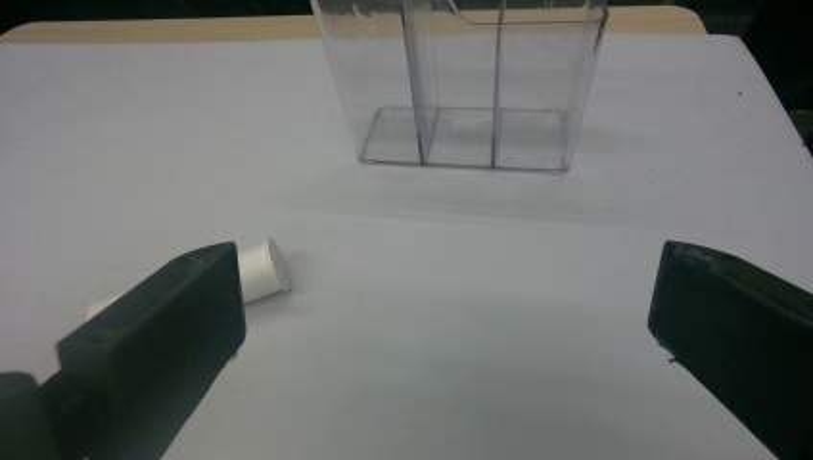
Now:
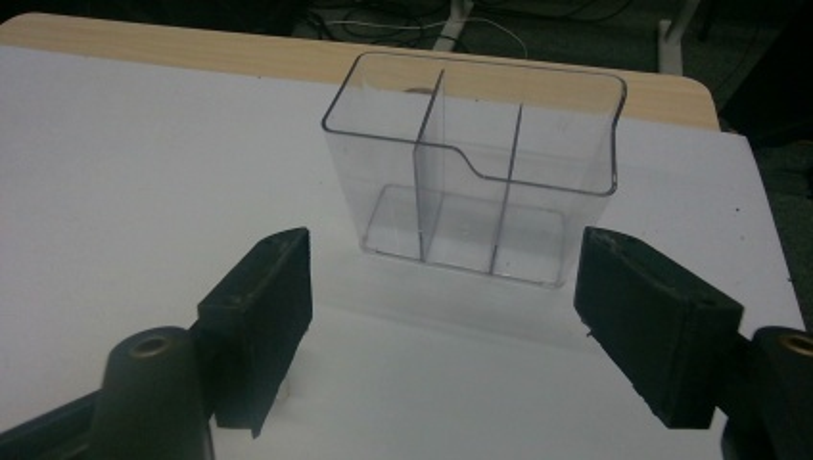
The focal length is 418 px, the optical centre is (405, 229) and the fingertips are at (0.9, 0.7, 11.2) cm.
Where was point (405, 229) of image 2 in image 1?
[403, 140]
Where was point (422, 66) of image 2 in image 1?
out of view
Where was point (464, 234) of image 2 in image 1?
[463, 138]
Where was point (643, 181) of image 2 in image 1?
[636, 81]
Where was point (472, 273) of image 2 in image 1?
[474, 169]
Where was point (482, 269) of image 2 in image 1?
[483, 163]
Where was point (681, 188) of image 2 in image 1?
[677, 82]
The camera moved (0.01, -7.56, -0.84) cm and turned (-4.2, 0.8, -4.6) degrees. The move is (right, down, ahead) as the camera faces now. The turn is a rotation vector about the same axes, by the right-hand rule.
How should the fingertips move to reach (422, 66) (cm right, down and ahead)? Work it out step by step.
Match in image 1: out of view, so can't triangulate
Depth: about 20.7 cm
Right of the camera = (x - centre x) * depth / focal length = (422 - 405) * 20.7 / 418 = 0.8 cm
Down from the camera = (y - centre y) * depth / focal length = (66 - 229) * 20.7 / 418 = -8.1 cm
From the fingertips = (right, down, depth) - fingertips = (0.8, -8.1, 20.7) - (0.9, 0.7, 11.2) = (-0.1, -8.8, 9.5) cm
Between the fingers? no
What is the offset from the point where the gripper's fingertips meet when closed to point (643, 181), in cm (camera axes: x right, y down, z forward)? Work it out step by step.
Match in image 1: (636, 81)
Lens distortion: small
With the camera's turn undone = (636, 81) rotated by (4.2, -0.8, 4.6) degrees = (647, 66)
Disparity in y = 66 - 181 = -115 px
Pixels from centre = 66 - 229 = -163 px
Depth = (focal length * move down - pixels from centre * move ahead) / disparity = (418 * (-7.56) - (-163) * (-0.84)) / (-115) = (-3160.08 - 136.92) / (-115) = -3297 / (-115) = 28.7 cm
Right of the camera = (x - centre x) * depth / focal length = (643 - 405) * 28.7 / 418 = 16.3 cm
Down from the camera = (y - centre y) * depth / focal length = (181 - 229) * 28.7 / 418 = -3.3 cm
From the fingertips = (right, down, depth) - fingertips = (16.3, -3.3, 28.7) - (0.9, 0.7, 11.2) = (15.4, -4.0, 17.5) cm
Between the fingers? no
